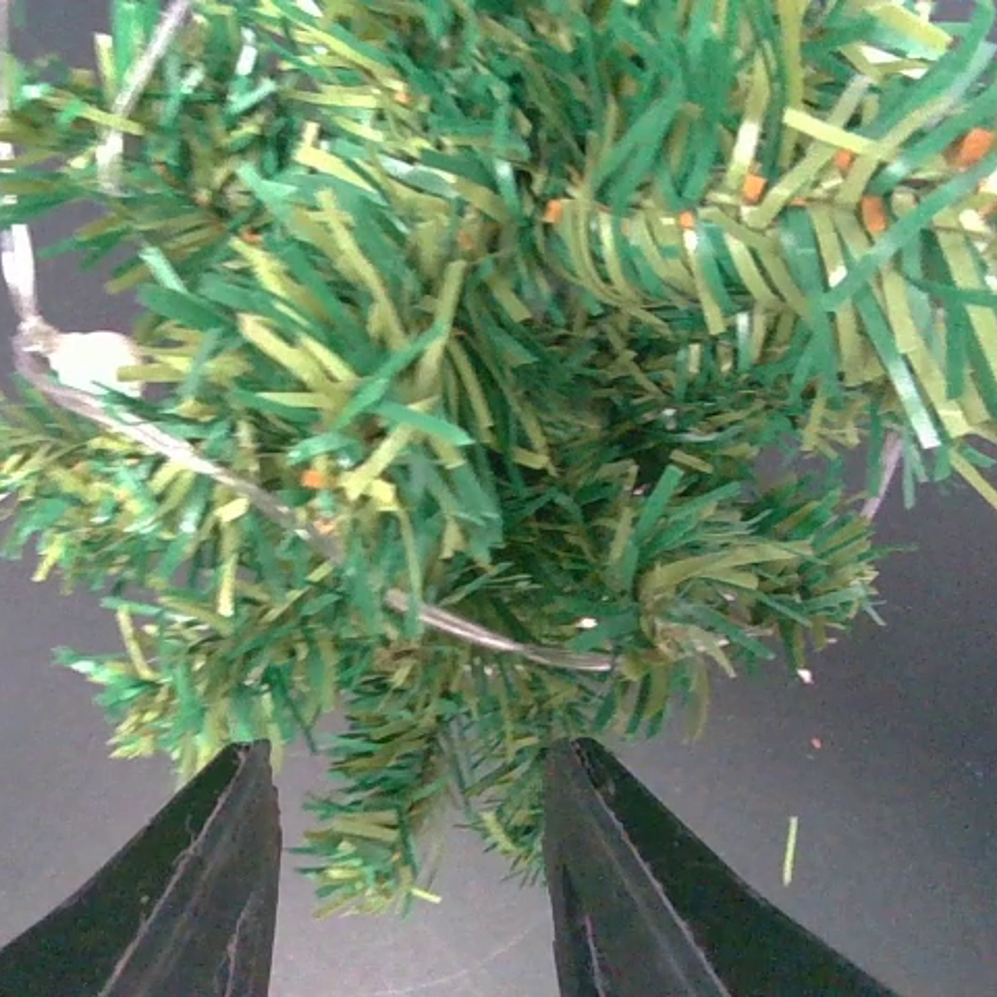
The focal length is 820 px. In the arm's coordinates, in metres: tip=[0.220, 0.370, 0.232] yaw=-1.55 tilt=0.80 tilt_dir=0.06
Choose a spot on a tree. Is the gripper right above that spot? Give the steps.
Tree: at (626, 181)
Spot straight below the gripper: (425, 787)
Gap right in the image ≈ 0.028 m
Gap up in the image ≈ 0.071 m
Image right, in the arm's axes = (cos(yaw), sin(yaw)) = (cos(-1.55), sin(-1.55)) = (0.021, -1.000)
Image up, in the arm's axes = (-sin(yaw), cos(yaw)) = (1.000, 0.021)
Move = gap right × image right + gap up × image up = 0.028 × (0.021, -1.000) + 0.071 × (1.000, 0.021) = (0.072, -0.027) m
Target = tip + move = (0.220, 0.370) + (0.072, -0.027) = (0.292, 0.343) m
Length of the move = √(0.072² + (-0.027)²) = 0.077 m
Lined up (within 0.02 m)? 0.077 ≥ 0.02, so no
